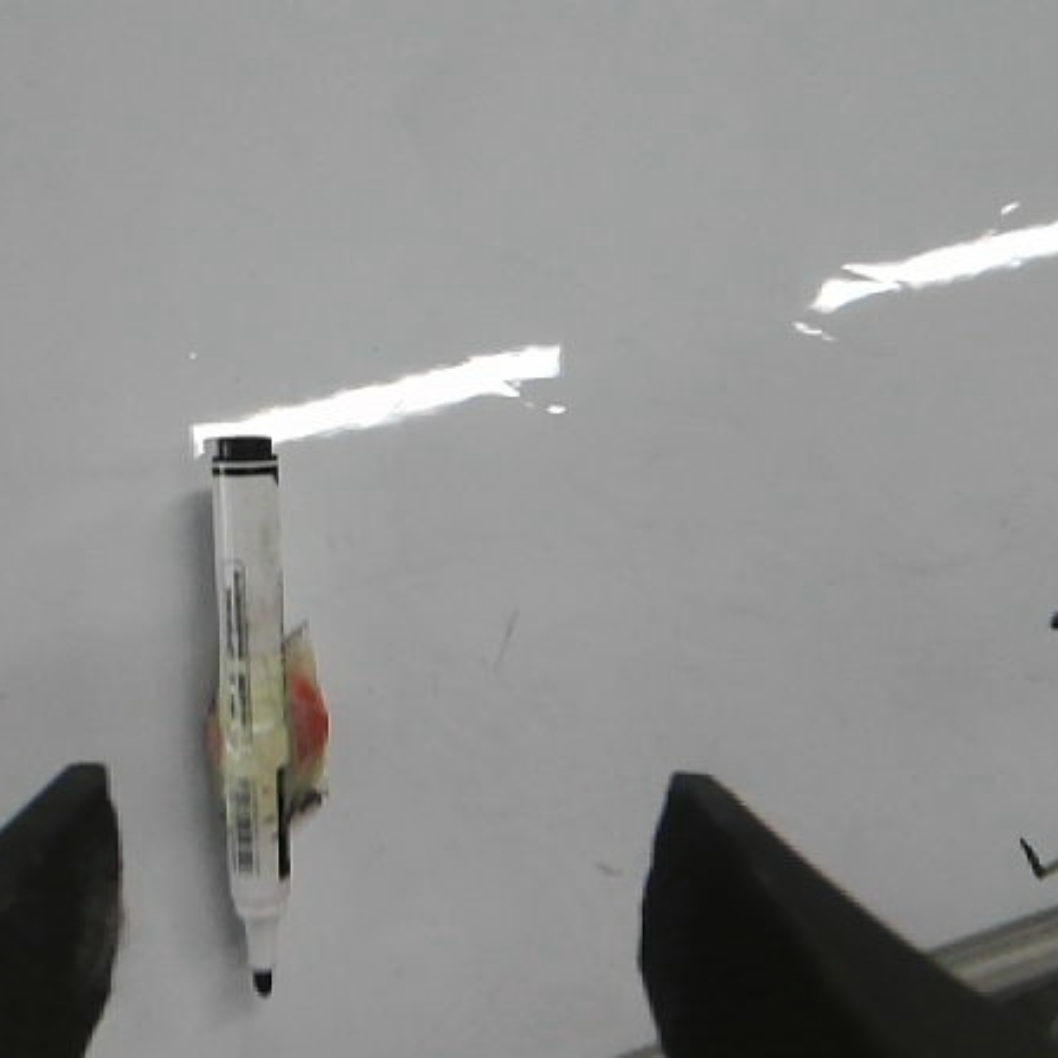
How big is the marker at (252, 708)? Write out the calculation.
Actual span ≈ 14.1 cm
Endpoints: (241, 437), (265, 996)
Apparent span = √((265 − 241)² + (996 − 437)²) = 560 px
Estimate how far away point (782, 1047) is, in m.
0.083
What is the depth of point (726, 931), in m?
0.093
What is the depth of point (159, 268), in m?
0.280
